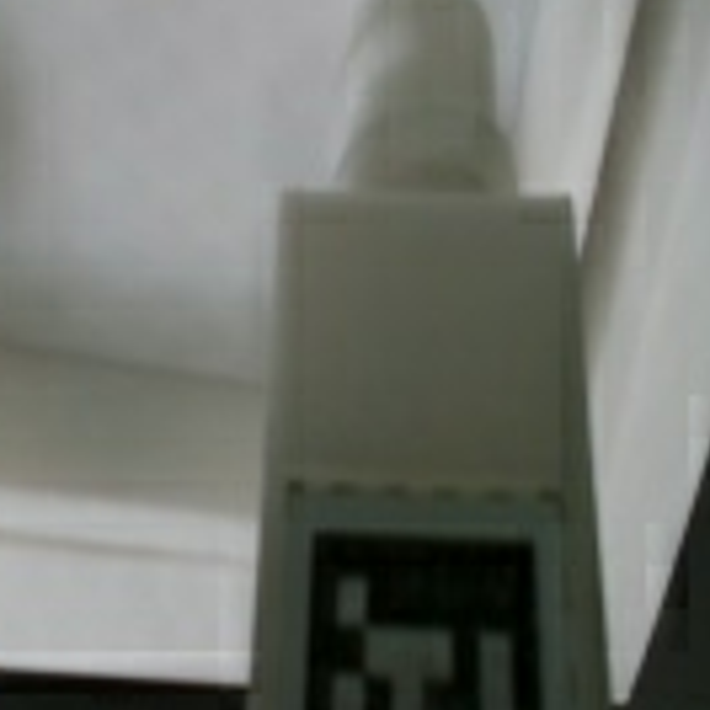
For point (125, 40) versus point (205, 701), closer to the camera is point (125, 40).
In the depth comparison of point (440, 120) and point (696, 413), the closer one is point (440, 120).
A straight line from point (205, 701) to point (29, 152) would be 0.099 m long.
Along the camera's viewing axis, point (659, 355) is 0.164 m out.
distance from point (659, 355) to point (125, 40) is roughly 0.108 m
